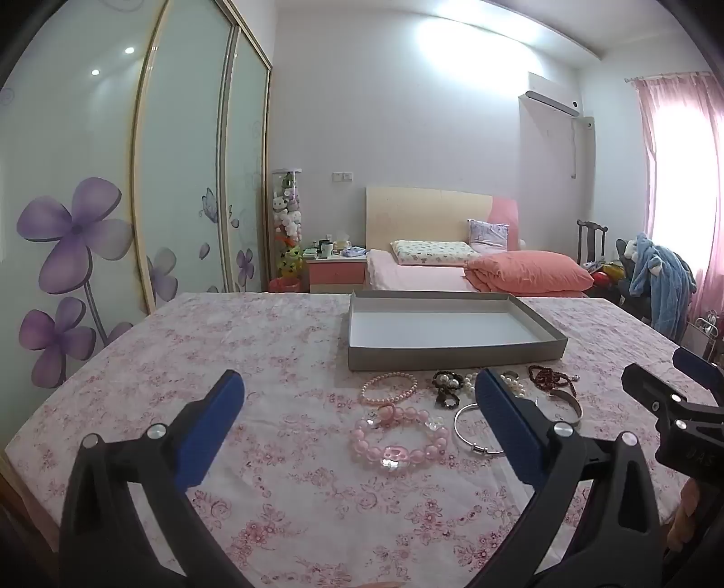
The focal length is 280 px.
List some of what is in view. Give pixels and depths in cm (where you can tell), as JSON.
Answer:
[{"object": "empty grey tray", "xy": [453, 353], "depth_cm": 32.5}, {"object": "dark red bead string", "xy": [550, 378]}, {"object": "thin silver bangle", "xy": [471, 428]}, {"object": "nightstand", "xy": [337, 272], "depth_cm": 215.8}, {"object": "small pink bead bracelet", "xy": [389, 389]}, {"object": "big pink bead bracelet", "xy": [398, 437]}]

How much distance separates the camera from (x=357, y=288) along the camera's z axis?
220.0 cm

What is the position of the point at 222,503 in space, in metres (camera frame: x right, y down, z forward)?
(-0.107, 0.161, 0.150)

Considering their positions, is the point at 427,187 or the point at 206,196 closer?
the point at 206,196

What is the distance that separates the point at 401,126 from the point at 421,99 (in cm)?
35.2

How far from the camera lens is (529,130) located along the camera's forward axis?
2.100 meters

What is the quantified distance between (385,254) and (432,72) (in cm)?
184.5

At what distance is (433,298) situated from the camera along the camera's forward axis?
521 mm

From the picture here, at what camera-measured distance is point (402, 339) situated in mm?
407

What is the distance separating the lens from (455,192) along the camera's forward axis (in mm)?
2273

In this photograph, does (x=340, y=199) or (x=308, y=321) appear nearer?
(x=308, y=321)

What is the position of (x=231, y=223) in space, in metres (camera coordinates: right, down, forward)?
(-0.823, -0.458, 1.594)

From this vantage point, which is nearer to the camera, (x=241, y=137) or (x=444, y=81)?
(x=241, y=137)

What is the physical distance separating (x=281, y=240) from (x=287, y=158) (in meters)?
0.741

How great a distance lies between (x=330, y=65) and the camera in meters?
1.880

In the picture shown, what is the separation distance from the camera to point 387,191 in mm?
2260

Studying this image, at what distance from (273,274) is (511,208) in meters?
2.341

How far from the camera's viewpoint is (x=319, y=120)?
6.794 feet
